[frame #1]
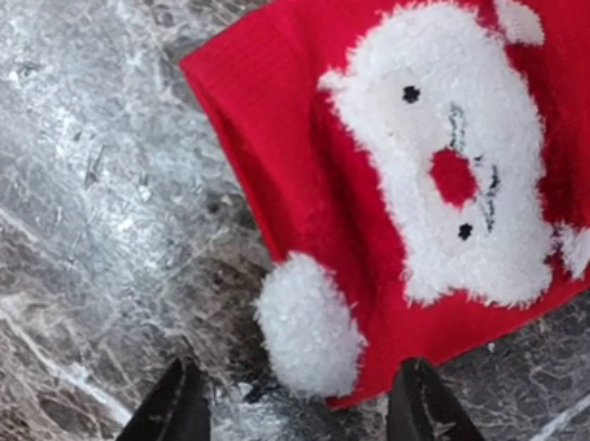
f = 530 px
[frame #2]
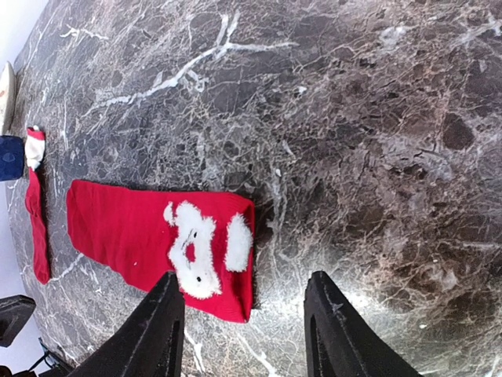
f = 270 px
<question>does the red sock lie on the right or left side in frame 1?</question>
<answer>Right.</answer>
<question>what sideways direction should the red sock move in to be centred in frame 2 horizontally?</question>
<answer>Right.</answer>
